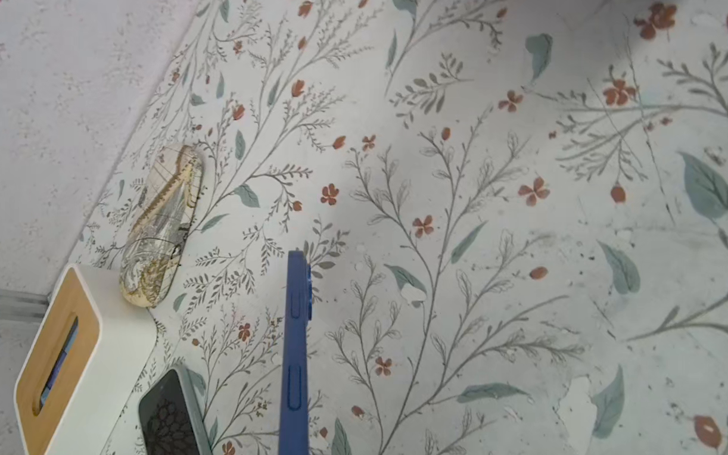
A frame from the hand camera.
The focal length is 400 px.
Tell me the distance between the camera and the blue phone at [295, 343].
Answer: 4.9 in.
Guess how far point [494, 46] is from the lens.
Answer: 10.8 in.
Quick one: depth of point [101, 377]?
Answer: 13.4 in.
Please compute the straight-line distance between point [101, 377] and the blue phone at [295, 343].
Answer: 13.0 in.
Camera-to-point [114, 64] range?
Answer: 18.8 in.
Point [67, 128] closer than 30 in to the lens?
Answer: Yes.
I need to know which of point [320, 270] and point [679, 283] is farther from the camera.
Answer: Point [320, 270].
